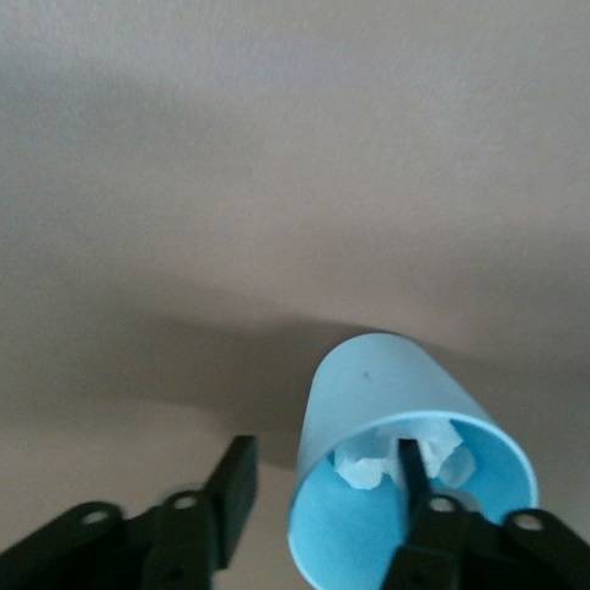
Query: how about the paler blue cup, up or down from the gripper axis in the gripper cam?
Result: up
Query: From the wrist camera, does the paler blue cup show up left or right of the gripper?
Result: right
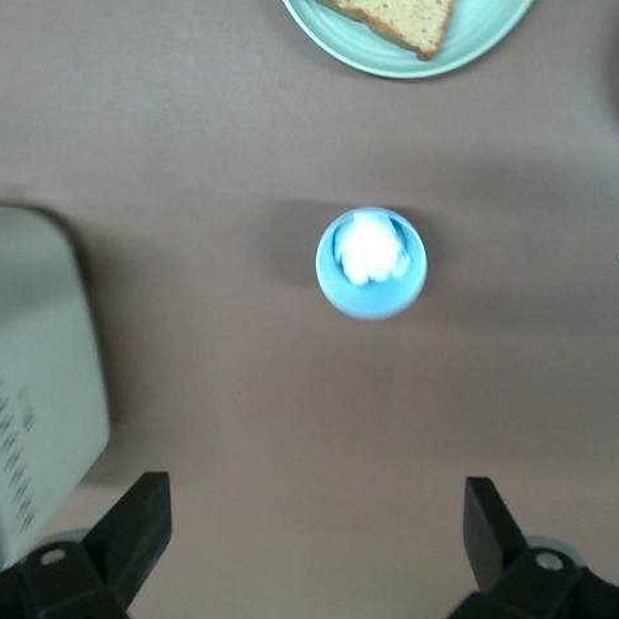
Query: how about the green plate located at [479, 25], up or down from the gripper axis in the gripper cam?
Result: up
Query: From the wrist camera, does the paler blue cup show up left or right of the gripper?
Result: right
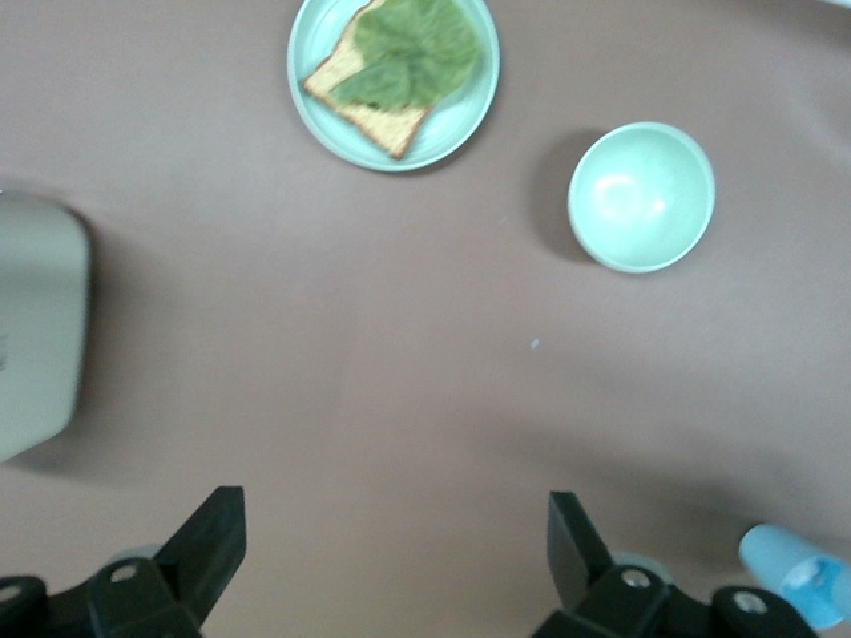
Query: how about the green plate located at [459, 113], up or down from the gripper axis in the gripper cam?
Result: up
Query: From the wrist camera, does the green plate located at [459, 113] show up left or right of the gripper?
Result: right
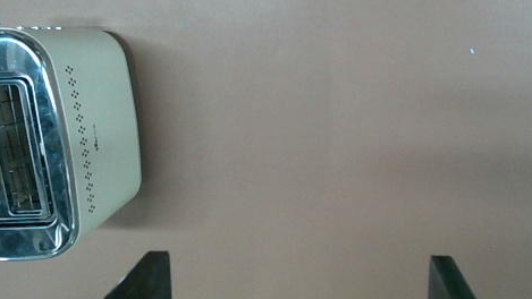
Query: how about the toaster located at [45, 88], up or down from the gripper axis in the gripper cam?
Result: up
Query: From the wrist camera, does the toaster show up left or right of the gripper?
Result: left
